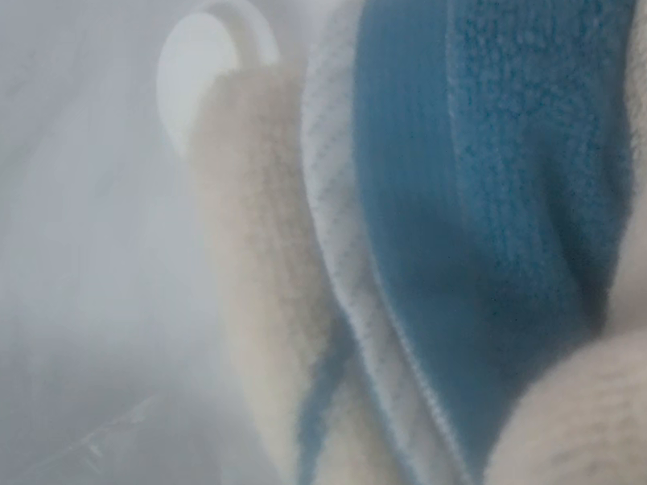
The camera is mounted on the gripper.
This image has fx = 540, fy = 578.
the surface at 361,130 distance from lens = 8.3cm
the surface at 549,5 distance from lens = 7.6cm
the surface at 372,67 observed depth = 8.4cm
depth of the surface at 356,304 = 8.0cm
the surface at 381,80 depth estimate = 8.3cm
